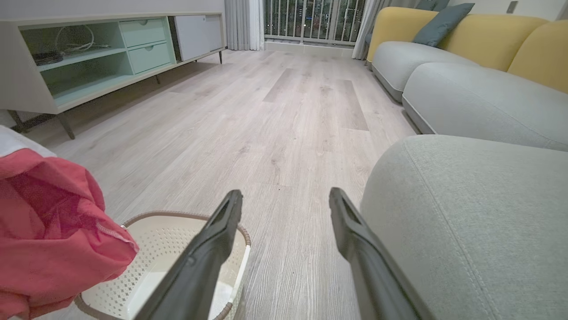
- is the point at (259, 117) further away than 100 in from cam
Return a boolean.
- False
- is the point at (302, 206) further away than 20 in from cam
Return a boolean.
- True
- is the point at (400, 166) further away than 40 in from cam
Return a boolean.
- False
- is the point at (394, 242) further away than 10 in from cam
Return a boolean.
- True
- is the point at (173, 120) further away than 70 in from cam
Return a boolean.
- False
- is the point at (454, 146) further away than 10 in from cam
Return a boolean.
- True
